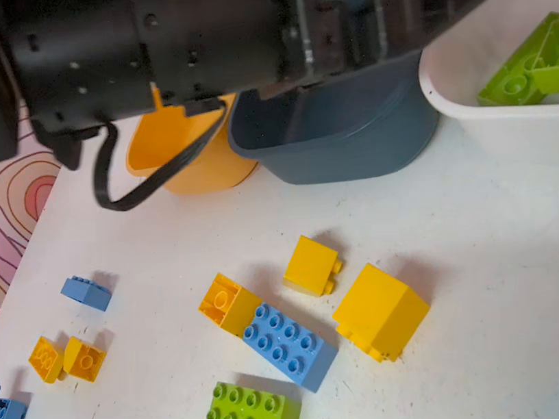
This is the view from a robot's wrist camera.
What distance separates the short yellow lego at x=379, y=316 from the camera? Somewhere near 26.0 cm.
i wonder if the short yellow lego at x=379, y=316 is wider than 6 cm No.
